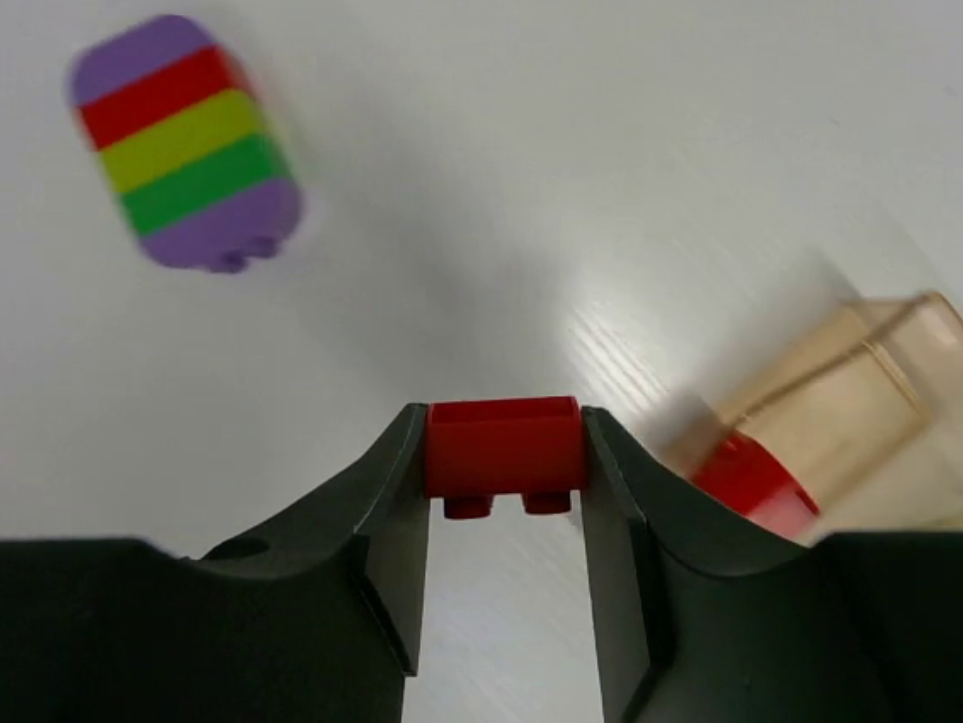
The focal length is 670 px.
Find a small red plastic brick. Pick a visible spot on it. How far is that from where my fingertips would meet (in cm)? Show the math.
Where the fingertips would meet: pixel (506, 420), depth ≈ 14.9 cm
Small red plastic brick: pixel (504, 448), depth ≈ 12.9 cm
Forward = object depth - fingertip depth = 12.9 - 14.9 = -2.0 cm
Right of the fingertips ≈ 0.0 cm
Down from the fingertips ≈ 0.2 cm
Distance = √(forward² + right² + down²) = √((-2.0)² + 0.0² + 0.2²) = 2.0 cm
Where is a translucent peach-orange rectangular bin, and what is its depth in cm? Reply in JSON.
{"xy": [941, 366], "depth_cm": 30.1}
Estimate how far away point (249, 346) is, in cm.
30.4
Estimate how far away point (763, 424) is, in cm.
30.2
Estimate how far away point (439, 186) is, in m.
0.30
